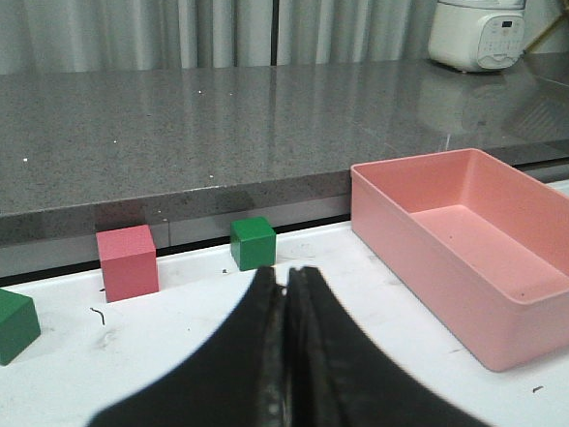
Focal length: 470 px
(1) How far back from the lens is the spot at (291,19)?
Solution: 1.198 m
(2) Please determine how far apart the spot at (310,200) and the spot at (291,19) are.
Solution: 0.697 m
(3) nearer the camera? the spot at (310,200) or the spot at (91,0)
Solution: the spot at (310,200)
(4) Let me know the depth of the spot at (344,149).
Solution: 0.751 m
